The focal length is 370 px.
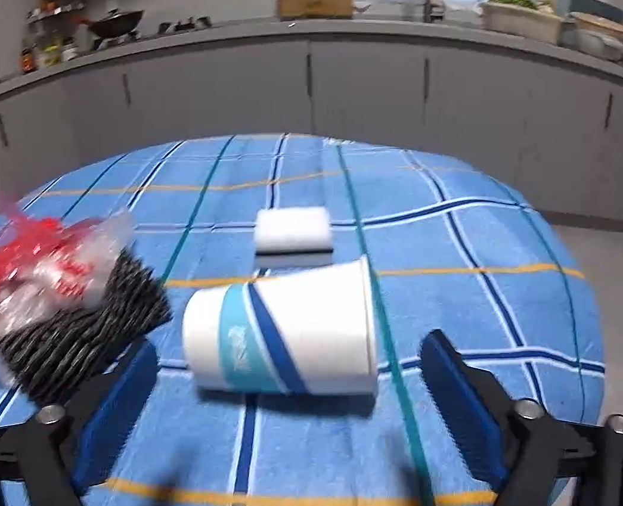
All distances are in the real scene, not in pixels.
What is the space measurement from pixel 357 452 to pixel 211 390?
0.277 ft

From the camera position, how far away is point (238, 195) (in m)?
0.37

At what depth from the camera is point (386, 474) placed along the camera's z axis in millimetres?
135

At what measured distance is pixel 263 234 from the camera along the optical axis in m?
0.27

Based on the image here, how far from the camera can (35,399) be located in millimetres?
152

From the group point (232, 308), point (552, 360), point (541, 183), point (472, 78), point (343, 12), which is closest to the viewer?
point (232, 308)

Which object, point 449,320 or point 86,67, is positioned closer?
point 449,320

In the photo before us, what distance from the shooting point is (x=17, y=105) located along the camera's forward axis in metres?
1.14

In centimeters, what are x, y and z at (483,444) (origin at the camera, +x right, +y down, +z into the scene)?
(3.8, 4.1, 6.5)

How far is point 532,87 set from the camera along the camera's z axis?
111.2 cm

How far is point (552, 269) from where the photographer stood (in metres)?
0.24

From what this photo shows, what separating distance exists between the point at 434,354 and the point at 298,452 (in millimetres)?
90

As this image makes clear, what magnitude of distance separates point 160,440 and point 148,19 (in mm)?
2243

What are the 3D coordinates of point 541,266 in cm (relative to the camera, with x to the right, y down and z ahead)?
(17.9, 1.2, 24.6)

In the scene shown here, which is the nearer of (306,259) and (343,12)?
(306,259)

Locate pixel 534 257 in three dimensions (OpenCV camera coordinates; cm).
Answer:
(17.7, 0.5, 25.3)

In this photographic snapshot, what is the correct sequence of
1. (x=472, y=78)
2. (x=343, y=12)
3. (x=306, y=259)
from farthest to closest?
(x=343, y=12) > (x=472, y=78) > (x=306, y=259)

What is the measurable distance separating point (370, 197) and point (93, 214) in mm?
289

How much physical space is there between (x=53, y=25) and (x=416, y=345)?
2.60m

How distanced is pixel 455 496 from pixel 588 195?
1702mm

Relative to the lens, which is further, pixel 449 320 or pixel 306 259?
pixel 306 259

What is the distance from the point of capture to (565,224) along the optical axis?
1.40 metres

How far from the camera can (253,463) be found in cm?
14.4
